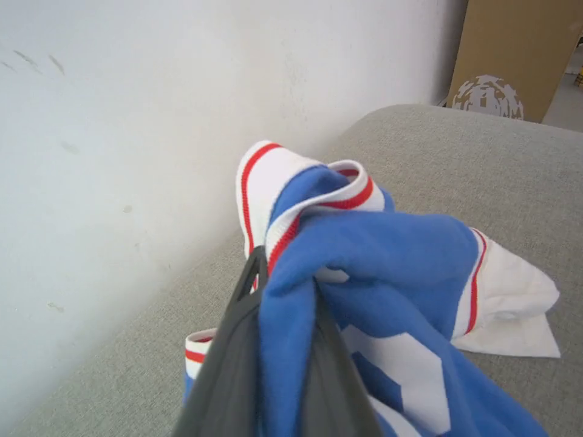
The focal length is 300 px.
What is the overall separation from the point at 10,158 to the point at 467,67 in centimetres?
100.6

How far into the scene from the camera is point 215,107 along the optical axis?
0.367m

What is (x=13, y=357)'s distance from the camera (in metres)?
0.319

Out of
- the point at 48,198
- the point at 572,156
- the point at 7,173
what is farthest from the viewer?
the point at 572,156

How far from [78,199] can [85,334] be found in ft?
0.616

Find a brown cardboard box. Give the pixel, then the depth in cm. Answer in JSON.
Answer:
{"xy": [513, 54], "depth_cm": 72.5}

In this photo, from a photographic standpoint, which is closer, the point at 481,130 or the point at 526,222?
the point at 526,222

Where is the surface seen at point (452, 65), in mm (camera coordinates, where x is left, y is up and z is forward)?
(-494, 471, 904)

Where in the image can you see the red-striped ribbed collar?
[328,198]

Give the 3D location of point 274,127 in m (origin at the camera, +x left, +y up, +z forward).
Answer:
(0.027, 0.139, 0.458)

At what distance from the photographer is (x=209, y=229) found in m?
0.452

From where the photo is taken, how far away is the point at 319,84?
487mm

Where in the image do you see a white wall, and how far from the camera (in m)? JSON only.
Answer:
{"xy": [82, 121], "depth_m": 0.269}

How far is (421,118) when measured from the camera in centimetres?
41.9

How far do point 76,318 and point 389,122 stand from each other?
480mm

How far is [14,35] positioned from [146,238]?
0.238 meters

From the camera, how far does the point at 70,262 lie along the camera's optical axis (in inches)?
12.68

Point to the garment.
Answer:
(387, 260)

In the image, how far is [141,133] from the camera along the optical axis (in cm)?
31.5

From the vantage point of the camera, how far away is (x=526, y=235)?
25.6 centimetres

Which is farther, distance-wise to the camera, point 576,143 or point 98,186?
point 576,143
